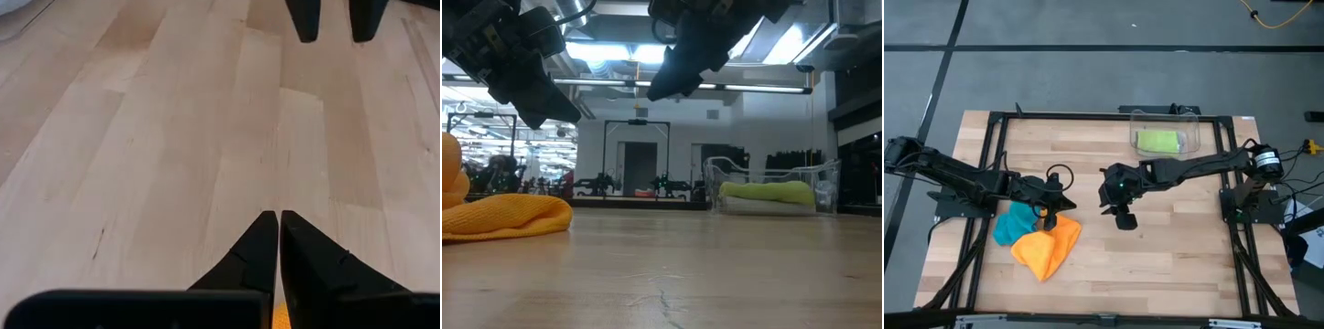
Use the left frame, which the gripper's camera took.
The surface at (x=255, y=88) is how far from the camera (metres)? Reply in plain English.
The surface at (x=255, y=88) appears at a camera distance of 0.336 m.
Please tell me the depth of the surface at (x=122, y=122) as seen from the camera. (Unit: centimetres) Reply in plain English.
From the lens, the surface at (x=122, y=122) is about 28.3 cm away.
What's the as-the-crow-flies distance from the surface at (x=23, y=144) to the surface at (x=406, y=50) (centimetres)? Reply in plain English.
Taking depth into account, the surface at (x=23, y=144) and the surface at (x=406, y=50) are 46.6 cm apart.
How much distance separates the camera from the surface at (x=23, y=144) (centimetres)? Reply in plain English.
From the viewpoint of this photo, the surface at (x=23, y=144) is 25.7 cm away.
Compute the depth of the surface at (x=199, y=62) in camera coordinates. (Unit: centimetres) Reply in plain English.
In camera coordinates, the surface at (x=199, y=62) has a depth of 34.8 cm.
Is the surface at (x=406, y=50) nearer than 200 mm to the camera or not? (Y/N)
N
